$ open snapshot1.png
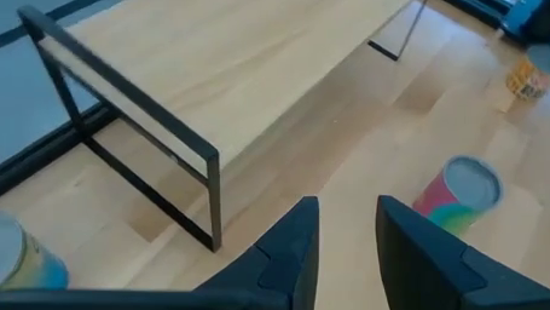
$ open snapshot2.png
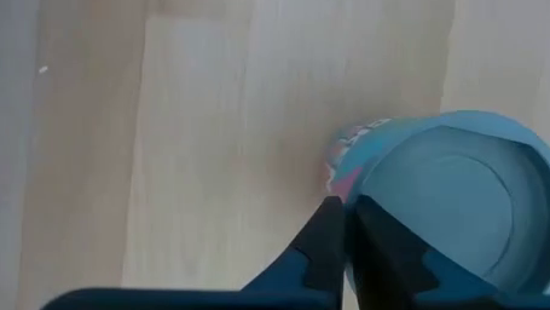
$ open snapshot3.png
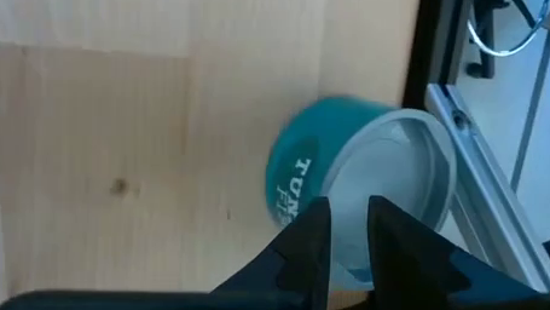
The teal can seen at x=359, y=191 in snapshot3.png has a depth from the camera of 14 cm.
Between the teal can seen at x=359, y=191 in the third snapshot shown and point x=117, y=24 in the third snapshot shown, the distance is 9 cm.
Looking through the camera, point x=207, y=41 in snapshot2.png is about 18 cm away.
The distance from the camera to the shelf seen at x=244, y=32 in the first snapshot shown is 37 cm.
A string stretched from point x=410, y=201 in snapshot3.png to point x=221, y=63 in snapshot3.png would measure 9 cm.
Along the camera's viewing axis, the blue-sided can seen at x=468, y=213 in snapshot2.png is 12 cm out.
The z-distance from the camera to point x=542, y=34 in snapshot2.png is 18 cm.
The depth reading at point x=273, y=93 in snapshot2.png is 18 cm.
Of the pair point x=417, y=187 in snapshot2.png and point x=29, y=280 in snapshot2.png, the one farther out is point x=29, y=280 in snapshot2.png.
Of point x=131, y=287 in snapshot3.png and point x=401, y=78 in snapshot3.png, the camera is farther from point x=401, y=78 in snapshot3.png.
